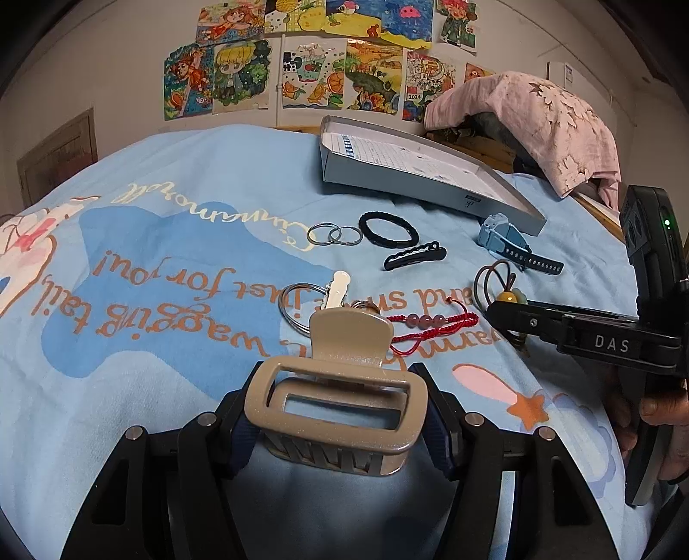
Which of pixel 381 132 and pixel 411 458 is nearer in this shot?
pixel 411 458

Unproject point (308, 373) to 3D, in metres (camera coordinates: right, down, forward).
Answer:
(-0.011, 0.026, 0.093)

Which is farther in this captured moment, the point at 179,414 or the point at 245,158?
the point at 245,158

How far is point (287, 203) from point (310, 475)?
240 mm

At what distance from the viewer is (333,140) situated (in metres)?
0.383

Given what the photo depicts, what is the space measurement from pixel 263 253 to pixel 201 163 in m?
0.163

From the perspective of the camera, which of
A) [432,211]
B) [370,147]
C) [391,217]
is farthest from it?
[370,147]

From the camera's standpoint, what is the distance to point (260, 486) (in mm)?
71

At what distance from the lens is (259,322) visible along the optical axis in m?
0.131

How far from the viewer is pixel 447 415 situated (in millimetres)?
76

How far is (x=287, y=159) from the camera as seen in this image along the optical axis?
0.304 metres

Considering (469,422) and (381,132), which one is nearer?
(469,422)

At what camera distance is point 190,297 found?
4.99 inches

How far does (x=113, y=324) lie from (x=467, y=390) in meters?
0.177

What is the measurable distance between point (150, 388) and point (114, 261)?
0.102 meters

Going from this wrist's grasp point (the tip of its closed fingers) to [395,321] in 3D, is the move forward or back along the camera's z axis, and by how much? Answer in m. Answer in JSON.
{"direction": "forward", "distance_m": 0.020}

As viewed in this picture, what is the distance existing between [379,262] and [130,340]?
0.174m

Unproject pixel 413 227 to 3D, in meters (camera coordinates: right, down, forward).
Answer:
(0.073, -0.074, 0.253)

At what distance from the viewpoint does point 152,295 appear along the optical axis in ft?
0.390

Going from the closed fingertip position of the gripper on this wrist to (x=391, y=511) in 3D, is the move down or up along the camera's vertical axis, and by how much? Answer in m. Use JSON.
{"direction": "down", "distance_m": 0.037}

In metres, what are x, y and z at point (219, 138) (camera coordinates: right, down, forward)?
(-0.164, -0.220, 0.283)

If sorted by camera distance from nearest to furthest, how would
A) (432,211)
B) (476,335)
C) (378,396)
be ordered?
(378,396) < (476,335) < (432,211)

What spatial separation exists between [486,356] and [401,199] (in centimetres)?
23.5

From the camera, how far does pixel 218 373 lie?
0.097 m

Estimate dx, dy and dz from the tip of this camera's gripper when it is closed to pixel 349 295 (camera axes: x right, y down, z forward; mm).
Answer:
(6, -38, 40)

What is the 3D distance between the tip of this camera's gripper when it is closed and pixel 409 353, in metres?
0.037

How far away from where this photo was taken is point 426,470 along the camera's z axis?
80 millimetres
